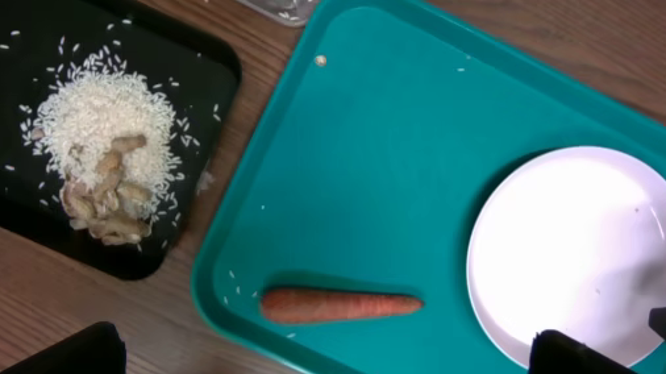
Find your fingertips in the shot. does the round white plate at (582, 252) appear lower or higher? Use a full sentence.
In the shot, the round white plate at (582, 252) appears higher than the fingertips.
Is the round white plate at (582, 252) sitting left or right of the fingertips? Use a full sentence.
The round white plate at (582, 252) is positioned to the gripper's right.
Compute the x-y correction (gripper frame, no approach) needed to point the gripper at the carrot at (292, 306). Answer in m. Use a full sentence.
To center the carrot at (292, 306) on the tool axis, the gripper moves 0.026 m left and 0.148 m down.
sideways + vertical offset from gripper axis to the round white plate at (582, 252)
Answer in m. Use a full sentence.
The alignment correction needed for the round white plate at (582, 252) in gripper coordinates is 0.212 m right and 0.125 m down.
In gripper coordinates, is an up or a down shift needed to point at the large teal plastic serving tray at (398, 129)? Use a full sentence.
To aim directly at the large teal plastic serving tray at (398, 129), the end effector must shift, in its own frame, down.
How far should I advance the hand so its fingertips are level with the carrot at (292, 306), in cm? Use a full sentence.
The approach-axis offset between the TCP and the carrot at (292, 306) is 18.7 cm.
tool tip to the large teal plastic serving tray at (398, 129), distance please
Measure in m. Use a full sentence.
Measured at the fingertips, my distance to the large teal plastic serving tray at (398, 129) is 0.270 m.
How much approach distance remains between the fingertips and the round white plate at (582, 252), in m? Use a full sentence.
To be level with the round white plate at (582, 252), the gripper must still advance 0.227 m.
